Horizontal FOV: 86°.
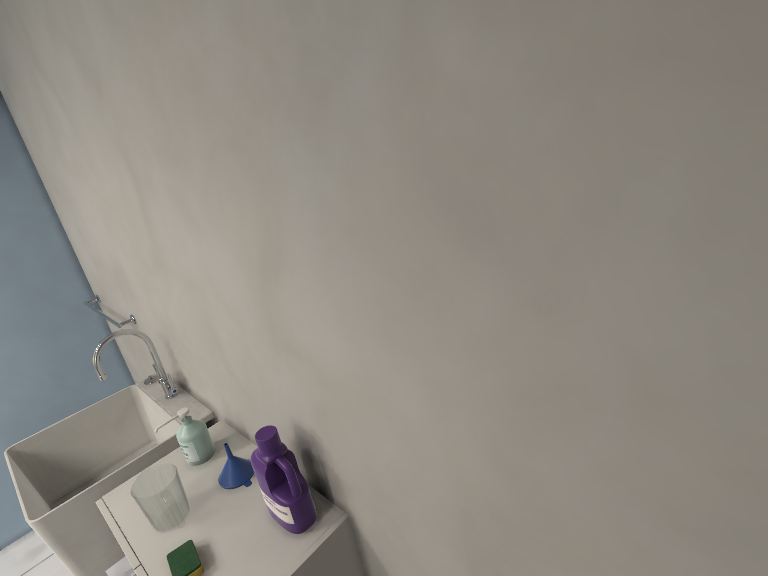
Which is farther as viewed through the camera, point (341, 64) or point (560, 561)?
point (560, 561)

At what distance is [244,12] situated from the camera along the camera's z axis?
2.100 ft

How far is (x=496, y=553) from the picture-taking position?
746 mm

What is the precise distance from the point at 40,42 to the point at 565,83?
66.03 inches

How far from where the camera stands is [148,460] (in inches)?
57.80

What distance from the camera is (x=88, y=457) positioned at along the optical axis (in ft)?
5.928

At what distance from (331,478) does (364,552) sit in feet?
0.813

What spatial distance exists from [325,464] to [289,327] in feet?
1.370

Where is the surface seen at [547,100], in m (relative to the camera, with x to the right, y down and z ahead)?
(0.159, -0.182, 0.403)

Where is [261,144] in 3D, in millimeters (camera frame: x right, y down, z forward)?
(-219, -257, 743)

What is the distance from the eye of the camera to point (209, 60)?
2.459 ft

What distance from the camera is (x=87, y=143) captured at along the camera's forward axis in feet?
4.585

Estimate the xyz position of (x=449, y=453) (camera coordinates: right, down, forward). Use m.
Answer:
(0.114, 0.289, 0.724)

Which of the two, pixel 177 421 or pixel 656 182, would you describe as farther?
pixel 177 421

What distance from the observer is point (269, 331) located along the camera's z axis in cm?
101.8

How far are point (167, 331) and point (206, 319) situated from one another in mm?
471

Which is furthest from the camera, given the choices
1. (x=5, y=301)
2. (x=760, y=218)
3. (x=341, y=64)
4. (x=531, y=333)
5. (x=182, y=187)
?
(x=5, y=301)

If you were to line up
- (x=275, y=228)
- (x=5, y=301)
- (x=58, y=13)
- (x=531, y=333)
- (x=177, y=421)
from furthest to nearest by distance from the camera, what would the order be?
(x=5, y=301) → (x=177, y=421) → (x=58, y=13) → (x=275, y=228) → (x=531, y=333)

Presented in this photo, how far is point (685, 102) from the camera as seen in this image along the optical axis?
13.22 inches

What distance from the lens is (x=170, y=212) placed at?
114.6cm

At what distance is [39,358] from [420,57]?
2651 millimetres

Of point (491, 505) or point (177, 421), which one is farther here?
point (177, 421)

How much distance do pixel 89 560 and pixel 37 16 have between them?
5.687 ft
